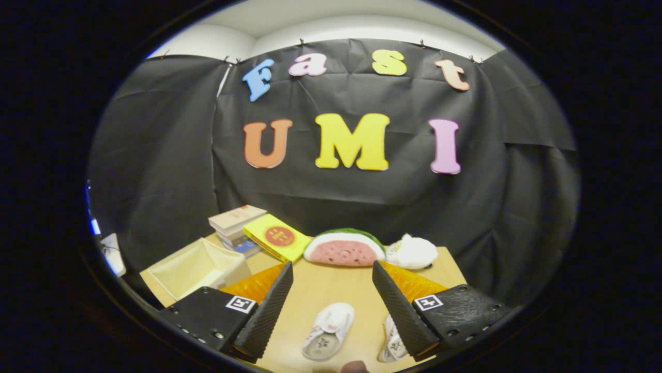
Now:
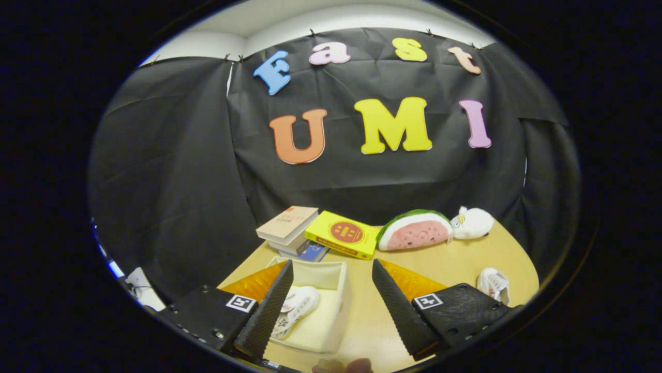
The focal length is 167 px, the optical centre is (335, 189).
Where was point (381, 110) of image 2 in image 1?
[340, 125]
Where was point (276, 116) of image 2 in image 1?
[251, 121]
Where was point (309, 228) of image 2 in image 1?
[248, 225]
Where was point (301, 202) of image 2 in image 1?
[257, 203]
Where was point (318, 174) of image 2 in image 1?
[275, 180]
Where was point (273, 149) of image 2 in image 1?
[242, 152]
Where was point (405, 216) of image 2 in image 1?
[332, 232]
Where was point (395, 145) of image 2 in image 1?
[349, 162]
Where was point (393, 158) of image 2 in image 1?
[345, 174]
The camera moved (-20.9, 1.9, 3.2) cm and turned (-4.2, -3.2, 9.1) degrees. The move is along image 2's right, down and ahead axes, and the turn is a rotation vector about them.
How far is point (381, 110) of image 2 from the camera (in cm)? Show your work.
Same point in image 1: (340, 125)
Lens distortion: too large to triangulate
Estimated depth ≈ 68.8 cm
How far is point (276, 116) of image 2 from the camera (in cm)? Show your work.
Same point in image 1: (251, 121)
Lens distortion: too large to triangulate
Estimated depth ≈ 80.7 cm
